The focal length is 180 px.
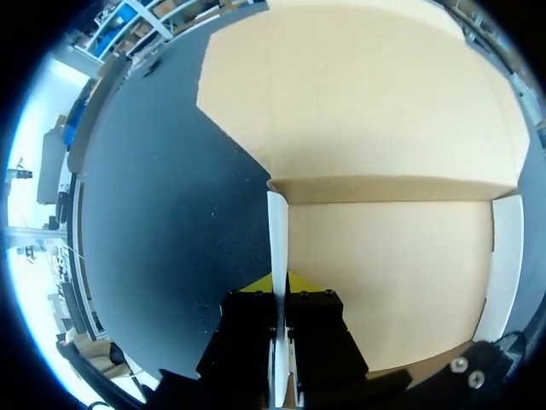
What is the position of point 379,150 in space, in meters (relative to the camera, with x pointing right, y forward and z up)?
(0.064, 0.100, 0.039)

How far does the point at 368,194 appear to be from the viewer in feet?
0.336

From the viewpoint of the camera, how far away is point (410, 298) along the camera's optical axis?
9.6cm

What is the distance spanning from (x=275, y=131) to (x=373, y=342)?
6.99 inches

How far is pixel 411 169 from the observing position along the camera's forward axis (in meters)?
0.093

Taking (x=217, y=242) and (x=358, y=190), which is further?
(x=217, y=242)

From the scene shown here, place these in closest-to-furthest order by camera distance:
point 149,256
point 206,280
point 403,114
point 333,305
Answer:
point 333,305 → point 403,114 → point 206,280 → point 149,256

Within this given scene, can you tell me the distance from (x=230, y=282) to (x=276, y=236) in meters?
0.058

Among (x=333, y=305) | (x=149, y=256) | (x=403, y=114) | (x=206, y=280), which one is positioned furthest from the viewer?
(x=149, y=256)

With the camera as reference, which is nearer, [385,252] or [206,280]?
[385,252]

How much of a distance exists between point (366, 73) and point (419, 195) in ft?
0.347

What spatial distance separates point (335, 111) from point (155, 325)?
283 millimetres

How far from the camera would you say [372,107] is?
0.332ft

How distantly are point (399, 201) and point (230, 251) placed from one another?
0.405ft

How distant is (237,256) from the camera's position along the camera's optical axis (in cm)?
12.3

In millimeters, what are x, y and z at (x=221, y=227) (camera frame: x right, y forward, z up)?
(-44, 128, -12)

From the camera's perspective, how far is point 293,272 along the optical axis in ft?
0.366

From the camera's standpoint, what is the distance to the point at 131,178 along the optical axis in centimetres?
17.3

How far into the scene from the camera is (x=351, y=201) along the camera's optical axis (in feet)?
0.350

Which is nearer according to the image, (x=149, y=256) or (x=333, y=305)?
(x=333, y=305)

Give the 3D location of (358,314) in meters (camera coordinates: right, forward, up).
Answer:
(0.055, 0.103, -0.073)

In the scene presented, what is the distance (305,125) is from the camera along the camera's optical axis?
0.366 feet
